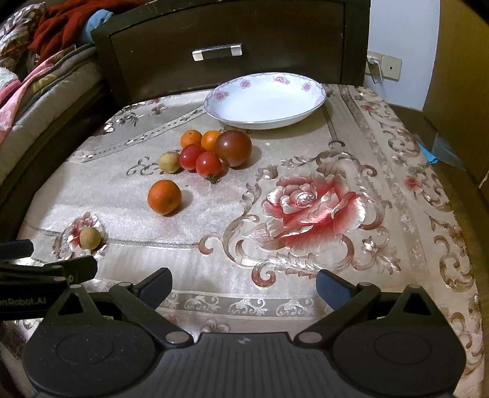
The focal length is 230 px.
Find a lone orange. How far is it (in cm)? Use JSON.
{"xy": [164, 197], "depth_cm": 21.2}
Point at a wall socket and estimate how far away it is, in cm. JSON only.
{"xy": [374, 62], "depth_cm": 55.5}
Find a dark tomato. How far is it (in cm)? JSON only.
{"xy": [233, 148], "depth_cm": 23.5}
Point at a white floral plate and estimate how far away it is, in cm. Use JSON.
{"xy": [264, 101], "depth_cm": 33.6}
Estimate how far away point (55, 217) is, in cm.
24.5
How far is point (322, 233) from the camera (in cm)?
18.9
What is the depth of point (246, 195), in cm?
23.0
